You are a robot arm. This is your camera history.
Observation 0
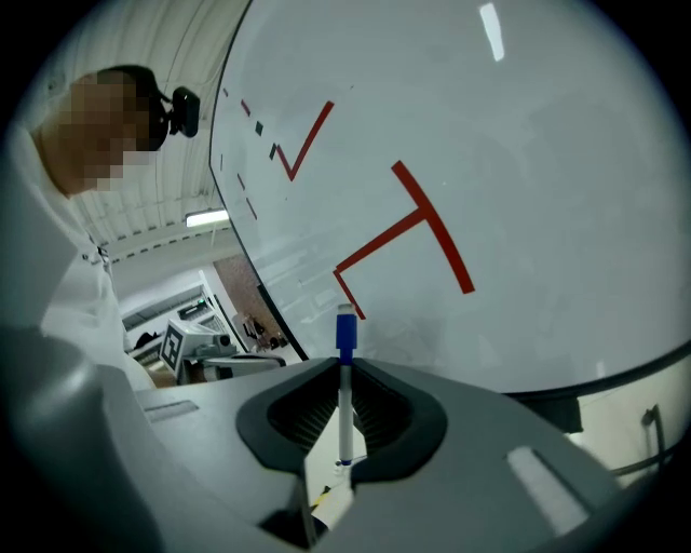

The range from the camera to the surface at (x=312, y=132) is 14.9 cm.
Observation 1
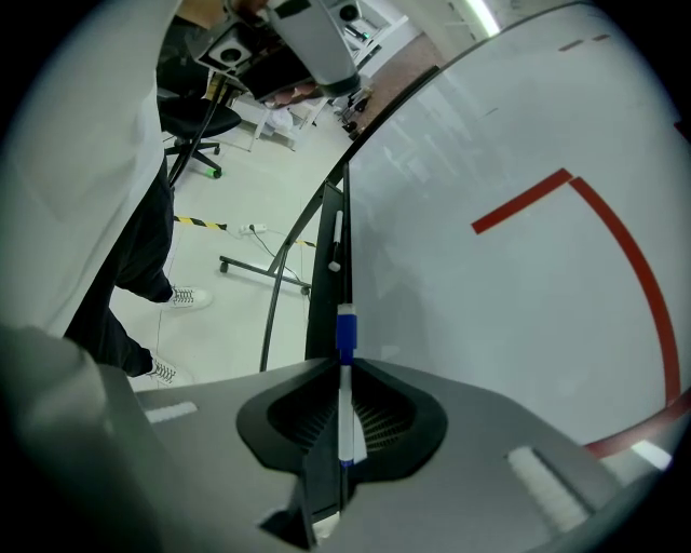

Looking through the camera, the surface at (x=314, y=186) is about 167.4 cm away.
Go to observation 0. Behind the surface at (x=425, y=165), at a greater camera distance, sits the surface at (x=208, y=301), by 191.0 cm.
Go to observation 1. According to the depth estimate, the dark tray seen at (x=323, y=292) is 17.5 cm from the camera.
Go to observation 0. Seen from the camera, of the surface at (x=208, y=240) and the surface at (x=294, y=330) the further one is the surface at (x=208, y=240).
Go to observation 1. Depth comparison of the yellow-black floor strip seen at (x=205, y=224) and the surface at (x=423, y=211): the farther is the yellow-black floor strip seen at (x=205, y=224).
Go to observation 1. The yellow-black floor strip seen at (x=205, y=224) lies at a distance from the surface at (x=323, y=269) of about 115.6 cm.
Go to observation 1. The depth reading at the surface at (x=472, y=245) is 9.1 cm.
